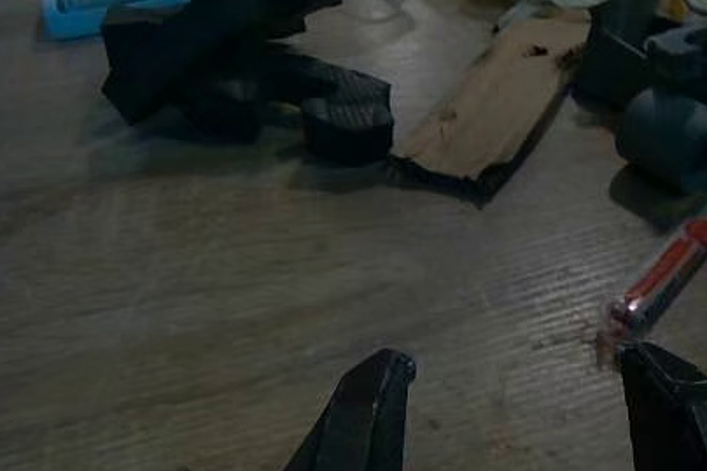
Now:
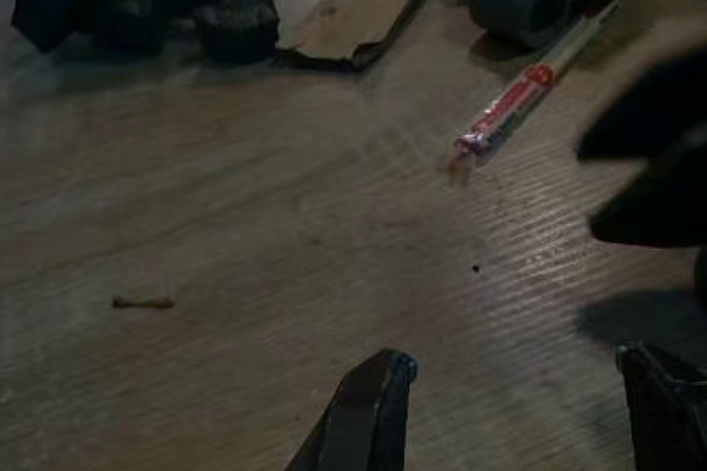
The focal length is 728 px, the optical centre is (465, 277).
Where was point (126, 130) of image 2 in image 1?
[213, 232]
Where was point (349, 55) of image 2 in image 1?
[473, 175]
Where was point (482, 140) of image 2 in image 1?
[637, 312]
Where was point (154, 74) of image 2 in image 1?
[249, 165]
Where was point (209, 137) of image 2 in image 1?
[307, 256]
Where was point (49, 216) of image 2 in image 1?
[114, 336]
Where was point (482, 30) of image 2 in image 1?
[624, 161]
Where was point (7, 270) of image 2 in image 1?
[55, 405]
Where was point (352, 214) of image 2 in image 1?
[477, 389]
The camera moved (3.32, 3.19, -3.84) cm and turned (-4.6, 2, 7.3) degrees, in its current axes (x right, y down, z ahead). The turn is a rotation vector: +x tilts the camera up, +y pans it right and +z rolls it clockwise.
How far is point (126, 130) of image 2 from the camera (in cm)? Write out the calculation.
Match in image 1: (213, 232)
Lens distortion: small
Corrected for the turn = (213, 232) rotated by (4.6, -2, -7.3) degrees = (175, 207)
Disparity in y = 207 − 130 = 77 px
Pixels from centre = 207 − 277 = -70 px
Depth = (focal length × move down − pixels from centre × move ahead) / disparity = (728 × 3.19 − (-70) × (-3.84)) / 77 = (2322.32 − 268.8) / 77 = 2053.52 / 77 = 26.7 cm
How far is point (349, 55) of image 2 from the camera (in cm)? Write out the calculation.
Match in image 1: (473, 175)
Lens distortion: small
Corrected for the turn = (473, 175) rotated by (4.6, -2, -7.3) degrees = (431, 116)
Disparity in x = 431 − 349 = 82 px
Pixels from centre = 431 − 465 = -34 px
Depth = (focal length × move right − pixels from centre × move ahead) / disparity = (728 × 3.32 − (-34) × (-3.84)) / 82 = (2416.96 − 130.56) / 82 = 2286.4 / 82 = 27.9 cm
